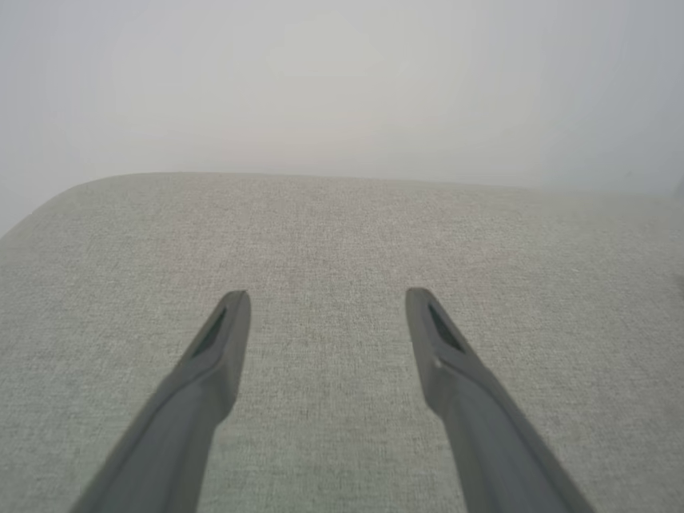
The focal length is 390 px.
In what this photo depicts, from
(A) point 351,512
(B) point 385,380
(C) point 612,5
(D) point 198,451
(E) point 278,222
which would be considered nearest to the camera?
(D) point 198,451

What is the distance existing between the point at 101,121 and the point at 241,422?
0.561m

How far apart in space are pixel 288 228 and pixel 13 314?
0.631 feet

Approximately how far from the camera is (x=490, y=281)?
267mm

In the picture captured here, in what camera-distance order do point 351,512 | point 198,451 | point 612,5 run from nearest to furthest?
point 198,451 < point 351,512 < point 612,5

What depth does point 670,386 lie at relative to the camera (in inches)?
8.22

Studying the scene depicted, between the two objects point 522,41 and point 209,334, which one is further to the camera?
point 522,41

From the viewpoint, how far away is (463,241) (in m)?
0.306

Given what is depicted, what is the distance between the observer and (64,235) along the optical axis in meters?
0.317

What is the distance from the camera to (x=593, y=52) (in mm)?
520

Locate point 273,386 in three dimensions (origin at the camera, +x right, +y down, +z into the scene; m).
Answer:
(-0.034, 0.065, 0.200)

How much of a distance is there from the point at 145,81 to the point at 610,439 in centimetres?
62.5

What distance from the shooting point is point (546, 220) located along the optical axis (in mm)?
343

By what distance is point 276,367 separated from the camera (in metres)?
0.208

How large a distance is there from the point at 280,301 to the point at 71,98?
20.67 inches

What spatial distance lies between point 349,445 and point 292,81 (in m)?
0.490

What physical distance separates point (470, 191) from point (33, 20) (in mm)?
598

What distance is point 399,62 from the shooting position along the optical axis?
52.3 centimetres

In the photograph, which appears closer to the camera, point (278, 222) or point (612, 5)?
point (278, 222)

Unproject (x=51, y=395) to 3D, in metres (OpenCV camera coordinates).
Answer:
(-0.147, 0.070, 0.194)

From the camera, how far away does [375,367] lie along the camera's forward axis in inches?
8.28

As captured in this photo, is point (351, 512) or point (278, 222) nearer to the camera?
point (351, 512)

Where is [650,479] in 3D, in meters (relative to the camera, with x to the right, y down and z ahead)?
(0.137, 0.099, 0.174)
